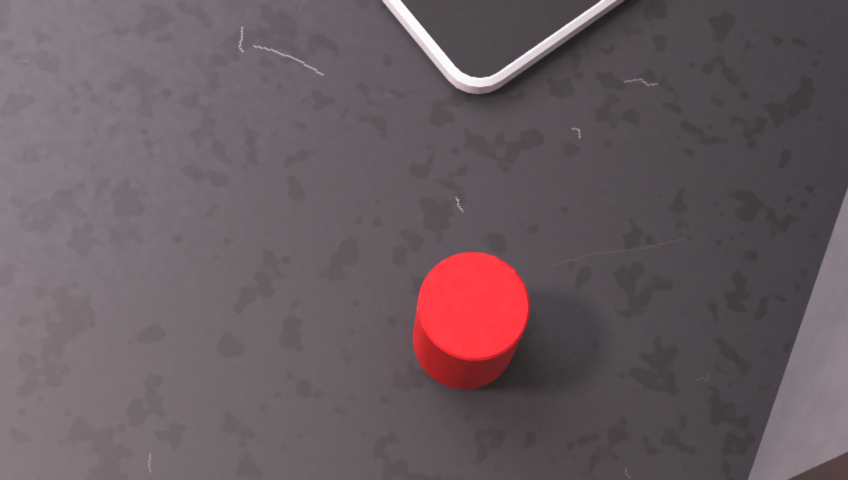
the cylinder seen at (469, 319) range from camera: 33.7 cm
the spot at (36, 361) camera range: 36.6 cm
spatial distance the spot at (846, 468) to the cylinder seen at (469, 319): 9.5 cm
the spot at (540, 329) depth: 37.5 cm
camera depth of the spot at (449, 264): 34.1 cm
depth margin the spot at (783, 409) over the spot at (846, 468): 6.2 cm
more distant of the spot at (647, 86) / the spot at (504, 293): The spot at (647, 86)
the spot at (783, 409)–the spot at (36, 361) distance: 19.7 cm
